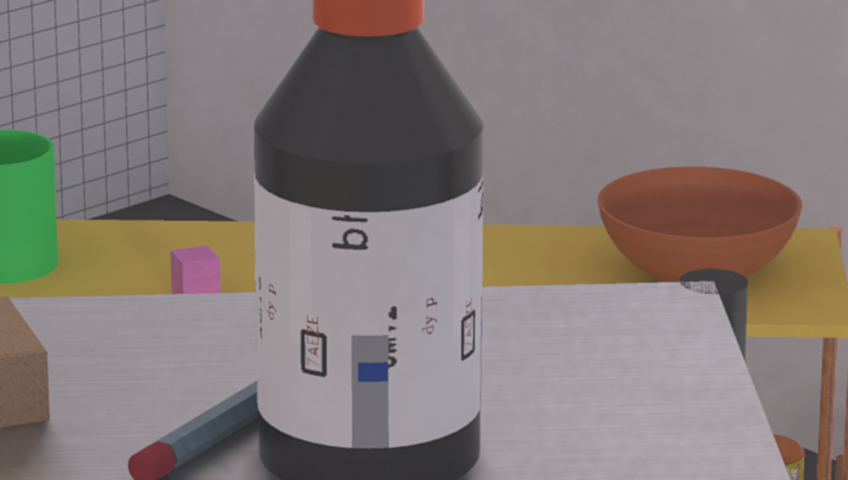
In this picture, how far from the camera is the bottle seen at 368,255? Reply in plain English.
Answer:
It's about 96.8 cm away.
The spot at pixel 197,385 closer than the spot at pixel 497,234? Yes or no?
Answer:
Yes.
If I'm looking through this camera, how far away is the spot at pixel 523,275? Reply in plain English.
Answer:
276.4 cm or so.
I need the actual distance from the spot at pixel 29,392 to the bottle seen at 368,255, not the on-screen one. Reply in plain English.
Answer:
I get 12.5 cm.
